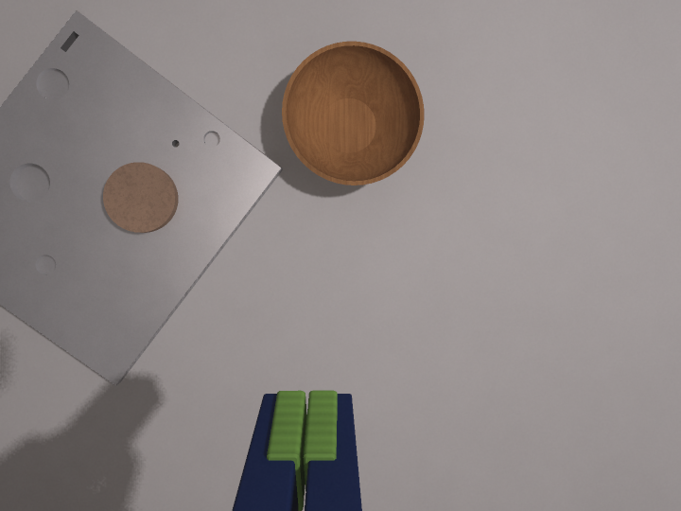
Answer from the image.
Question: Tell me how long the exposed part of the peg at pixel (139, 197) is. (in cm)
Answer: 0.7 cm

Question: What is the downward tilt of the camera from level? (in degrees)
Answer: 85°

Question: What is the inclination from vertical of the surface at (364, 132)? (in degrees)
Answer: 90°

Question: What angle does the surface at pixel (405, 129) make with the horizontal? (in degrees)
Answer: 54°

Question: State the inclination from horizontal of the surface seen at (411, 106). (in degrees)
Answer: 65°

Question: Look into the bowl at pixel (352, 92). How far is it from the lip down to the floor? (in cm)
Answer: 2.9 cm

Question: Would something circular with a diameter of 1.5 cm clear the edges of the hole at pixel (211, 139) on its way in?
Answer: No

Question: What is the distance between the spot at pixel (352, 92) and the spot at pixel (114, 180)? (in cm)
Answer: 15.6 cm

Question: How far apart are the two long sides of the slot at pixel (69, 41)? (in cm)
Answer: 0.4 cm

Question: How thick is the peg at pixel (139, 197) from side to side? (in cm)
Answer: 4.2 cm

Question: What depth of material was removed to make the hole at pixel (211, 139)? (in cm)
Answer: 0.4 cm

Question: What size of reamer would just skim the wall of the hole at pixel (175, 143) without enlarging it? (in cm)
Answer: 0.4 cm

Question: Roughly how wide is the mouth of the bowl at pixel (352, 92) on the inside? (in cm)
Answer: 7.9 cm

